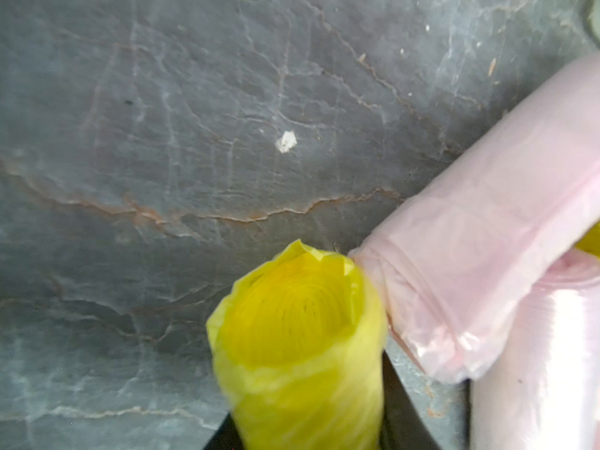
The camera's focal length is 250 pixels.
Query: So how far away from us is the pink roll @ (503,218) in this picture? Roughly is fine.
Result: 7 centimetres.
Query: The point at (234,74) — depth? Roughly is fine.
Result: 9 centimetres.
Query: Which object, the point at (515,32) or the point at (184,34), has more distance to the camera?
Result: The point at (515,32).
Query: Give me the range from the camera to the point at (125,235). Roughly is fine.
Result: 9 centimetres.
